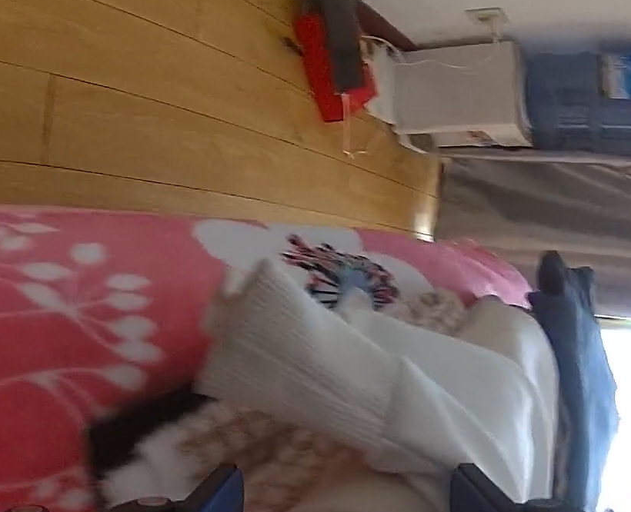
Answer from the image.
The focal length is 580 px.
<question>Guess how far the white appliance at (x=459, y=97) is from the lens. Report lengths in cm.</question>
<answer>Approximately 144.8 cm.</answer>
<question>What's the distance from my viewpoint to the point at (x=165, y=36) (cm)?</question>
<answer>Somewhere near 87.2 cm.</answer>
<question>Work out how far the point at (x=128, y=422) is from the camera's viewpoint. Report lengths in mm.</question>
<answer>The depth is 219 mm.</answer>
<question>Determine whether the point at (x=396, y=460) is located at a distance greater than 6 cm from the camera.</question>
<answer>Yep</answer>
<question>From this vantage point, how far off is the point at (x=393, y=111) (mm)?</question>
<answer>It's 1527 mm away.</answer>
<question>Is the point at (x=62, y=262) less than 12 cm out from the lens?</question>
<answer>Nope</answer>
